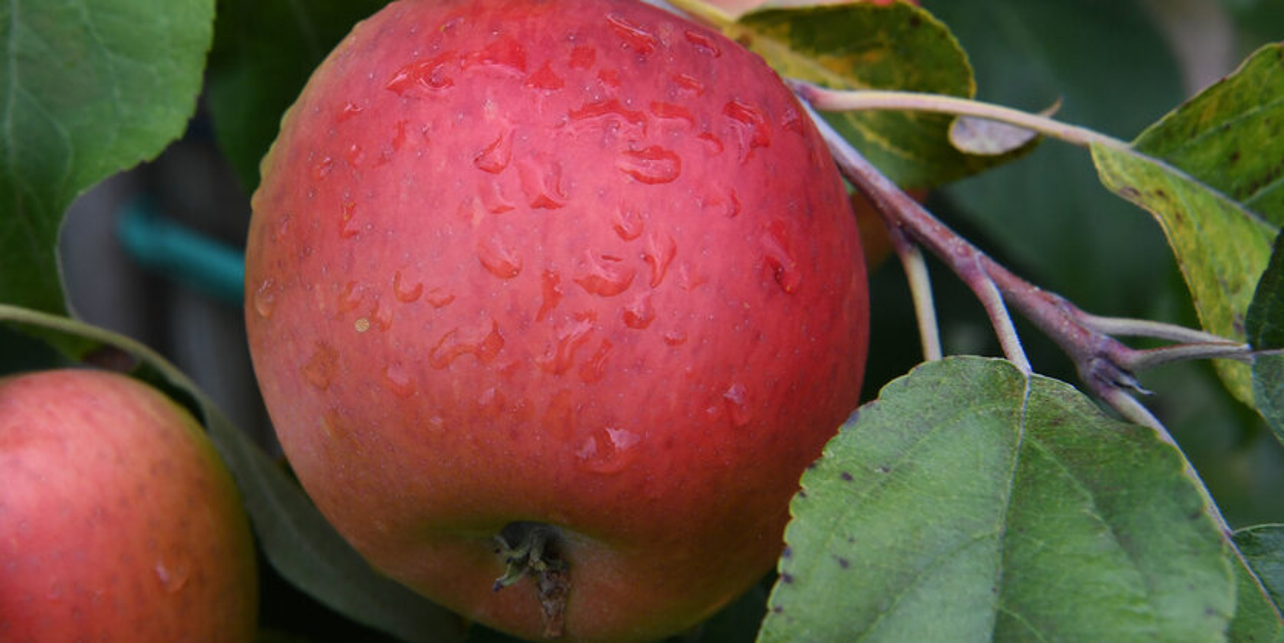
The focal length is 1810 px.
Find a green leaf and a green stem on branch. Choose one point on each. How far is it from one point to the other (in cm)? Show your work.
Green leaf: pixel (1200, 243), depth ≈ 22.1 cm
Green stem on branch: pixel (946, 106), depth ≈ 22.1 cm
Offset across the image ≈ 3.5 cm
Depth offset = 22.1 − 22.1 = 0.0 cm
Distance = √(offset across the image² + depth offset²) = √(3.5² + 0.0²) = 3.5 cm
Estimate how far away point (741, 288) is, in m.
0.189
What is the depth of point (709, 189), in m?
0.190
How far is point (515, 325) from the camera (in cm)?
18.4
